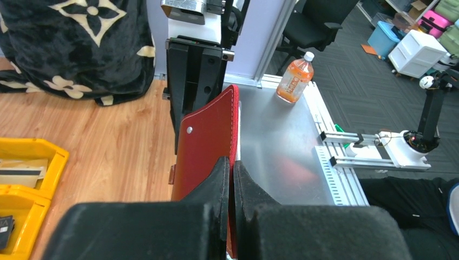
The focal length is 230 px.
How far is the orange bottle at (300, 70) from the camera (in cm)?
85.2
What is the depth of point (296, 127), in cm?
87.4
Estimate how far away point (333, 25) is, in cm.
210.7
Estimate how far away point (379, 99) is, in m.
2.830
